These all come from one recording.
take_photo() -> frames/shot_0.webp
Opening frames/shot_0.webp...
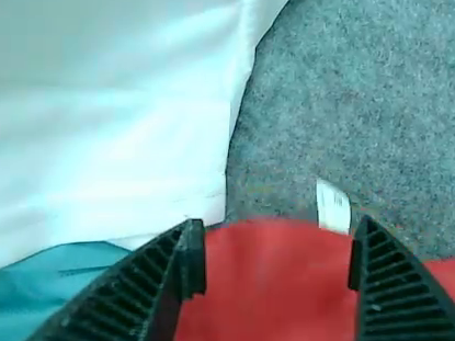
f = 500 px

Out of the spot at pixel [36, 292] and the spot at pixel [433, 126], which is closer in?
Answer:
The spot at pixel [36, 292].
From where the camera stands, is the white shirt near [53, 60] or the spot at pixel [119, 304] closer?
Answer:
The spot at pixel [119, 304].
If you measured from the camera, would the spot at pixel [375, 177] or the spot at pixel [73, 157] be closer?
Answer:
The spot at pixel [73, 157].
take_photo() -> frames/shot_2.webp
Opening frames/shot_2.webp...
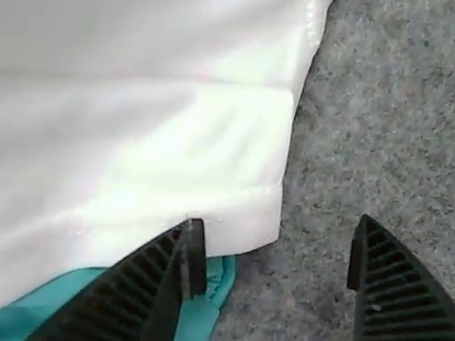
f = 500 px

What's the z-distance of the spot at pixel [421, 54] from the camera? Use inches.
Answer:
Roughly 6.2 in.
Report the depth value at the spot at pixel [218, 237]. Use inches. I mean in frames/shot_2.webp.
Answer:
Roughly 5.0 in.
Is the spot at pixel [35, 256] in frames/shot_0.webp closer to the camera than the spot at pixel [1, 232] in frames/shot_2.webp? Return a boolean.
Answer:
False
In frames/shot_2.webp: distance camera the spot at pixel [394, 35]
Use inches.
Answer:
Roughly 6.1 in.
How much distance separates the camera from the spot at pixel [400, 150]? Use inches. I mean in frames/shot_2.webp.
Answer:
Roughly 6.2 in.
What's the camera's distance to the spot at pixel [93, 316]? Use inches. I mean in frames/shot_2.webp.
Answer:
Roughly 3.7 in.
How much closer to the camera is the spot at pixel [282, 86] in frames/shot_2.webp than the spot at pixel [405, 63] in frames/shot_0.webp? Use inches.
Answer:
3.1 in.
